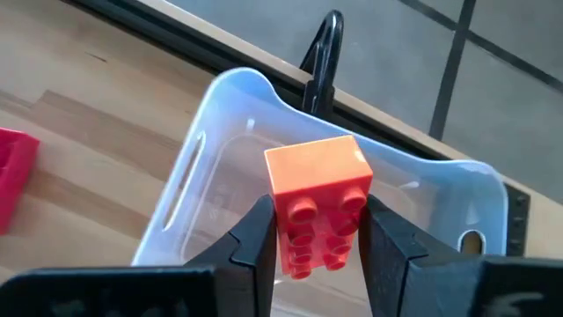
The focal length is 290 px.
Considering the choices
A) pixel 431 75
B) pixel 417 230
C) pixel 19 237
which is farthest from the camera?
pixel 431 75

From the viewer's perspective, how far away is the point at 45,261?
18.6cm

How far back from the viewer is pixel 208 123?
7.15 inches

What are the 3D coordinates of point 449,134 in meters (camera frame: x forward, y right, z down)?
(1.434, 0.818, -0.128)

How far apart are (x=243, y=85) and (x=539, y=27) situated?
8.281 ft

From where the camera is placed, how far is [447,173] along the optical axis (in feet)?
0.73

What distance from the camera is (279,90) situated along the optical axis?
0.795ft

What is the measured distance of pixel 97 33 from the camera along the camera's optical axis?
0.23 metres

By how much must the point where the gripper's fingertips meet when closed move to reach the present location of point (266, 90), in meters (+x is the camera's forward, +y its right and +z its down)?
(0.068, -0.024, -0.062)

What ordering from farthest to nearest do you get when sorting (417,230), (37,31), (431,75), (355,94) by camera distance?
(431,75) > (355,94) > (37,31) > (417,230)

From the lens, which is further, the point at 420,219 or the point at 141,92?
the point at 420,219

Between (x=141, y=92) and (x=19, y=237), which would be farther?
(x=141, y=92)

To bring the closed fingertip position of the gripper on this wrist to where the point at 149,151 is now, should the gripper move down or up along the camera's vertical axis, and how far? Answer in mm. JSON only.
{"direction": "up", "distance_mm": 25}

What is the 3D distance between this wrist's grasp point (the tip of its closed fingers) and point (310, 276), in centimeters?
14.1

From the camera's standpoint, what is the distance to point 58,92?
212 millimetres

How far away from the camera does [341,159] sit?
89 mm

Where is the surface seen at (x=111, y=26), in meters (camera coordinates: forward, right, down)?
(0.233, -0.147, -0.110)

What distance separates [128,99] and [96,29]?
2.60 inches

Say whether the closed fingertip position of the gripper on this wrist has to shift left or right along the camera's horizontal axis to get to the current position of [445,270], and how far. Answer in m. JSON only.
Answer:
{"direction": "right", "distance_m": 0.018}

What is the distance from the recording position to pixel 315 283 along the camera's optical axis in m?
0.23

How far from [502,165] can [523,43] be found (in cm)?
89.9

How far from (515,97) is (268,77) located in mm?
1952

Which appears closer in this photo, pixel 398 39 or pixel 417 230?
pixel 417 230

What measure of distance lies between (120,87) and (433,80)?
5.246 feet

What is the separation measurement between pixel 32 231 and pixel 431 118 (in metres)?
1.55

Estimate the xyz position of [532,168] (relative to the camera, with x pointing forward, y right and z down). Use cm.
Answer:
(152.7, 132.9, 5.0)

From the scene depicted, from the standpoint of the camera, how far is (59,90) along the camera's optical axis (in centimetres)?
21.2
